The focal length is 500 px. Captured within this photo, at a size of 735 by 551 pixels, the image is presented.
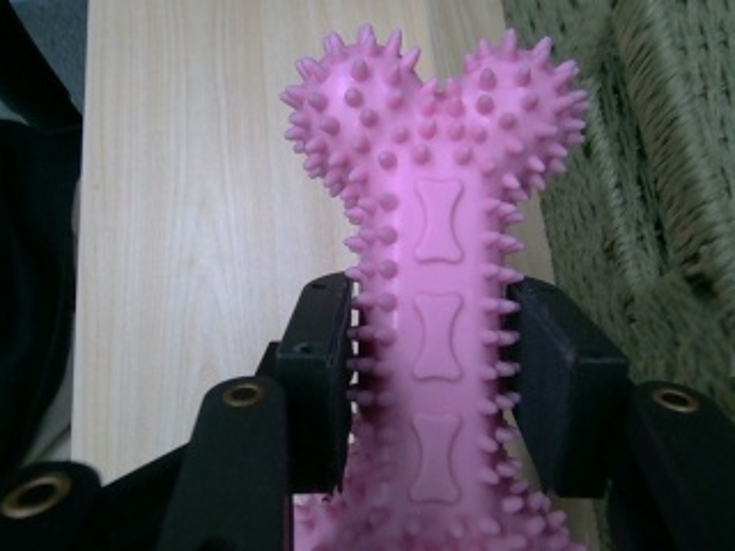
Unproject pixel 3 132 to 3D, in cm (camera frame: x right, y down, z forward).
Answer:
(-27.5, -10.9, 38.0)

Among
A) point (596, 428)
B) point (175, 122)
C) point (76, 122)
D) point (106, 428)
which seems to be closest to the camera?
point (596, 428)

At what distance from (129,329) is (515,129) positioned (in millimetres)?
232

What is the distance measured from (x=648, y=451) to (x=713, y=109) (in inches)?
10.02

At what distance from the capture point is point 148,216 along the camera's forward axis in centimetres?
26.6

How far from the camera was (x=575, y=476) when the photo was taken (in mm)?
71

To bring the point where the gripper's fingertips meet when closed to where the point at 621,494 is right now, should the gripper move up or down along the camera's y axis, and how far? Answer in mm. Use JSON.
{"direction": "down", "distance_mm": 23}

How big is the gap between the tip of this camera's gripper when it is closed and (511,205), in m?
0.040

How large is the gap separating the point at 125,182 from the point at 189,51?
3.37 inches

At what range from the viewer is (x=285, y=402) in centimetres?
6.7

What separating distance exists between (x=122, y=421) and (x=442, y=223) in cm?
22.4

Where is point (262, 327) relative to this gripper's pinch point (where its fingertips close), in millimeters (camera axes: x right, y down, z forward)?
(-62, 19, 134)

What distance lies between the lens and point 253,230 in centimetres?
25.8

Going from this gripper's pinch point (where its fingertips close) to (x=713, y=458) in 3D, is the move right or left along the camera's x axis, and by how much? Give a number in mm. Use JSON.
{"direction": "right", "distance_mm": 27}

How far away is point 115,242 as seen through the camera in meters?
0.265

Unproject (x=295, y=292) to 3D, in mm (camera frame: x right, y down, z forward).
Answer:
(-36, 9, 248)

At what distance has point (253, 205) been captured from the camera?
0.262 m

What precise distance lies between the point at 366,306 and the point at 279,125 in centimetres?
21.7

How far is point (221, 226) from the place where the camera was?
0.261 metres

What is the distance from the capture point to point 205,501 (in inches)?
1.95

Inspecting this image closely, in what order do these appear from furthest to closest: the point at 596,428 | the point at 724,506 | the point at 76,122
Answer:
the point at 76,122 → the point at 596,428 → the point at 724,506

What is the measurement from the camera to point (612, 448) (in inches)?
2.75

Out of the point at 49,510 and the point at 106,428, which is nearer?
the point at 49,510

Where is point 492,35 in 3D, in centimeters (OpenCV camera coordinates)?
(6.9, -13.2, 27.1)

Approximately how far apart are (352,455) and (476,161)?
5.0 cm

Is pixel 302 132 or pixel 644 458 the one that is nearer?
pixel 644 458

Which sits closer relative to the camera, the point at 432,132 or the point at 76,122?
the point at 432,132
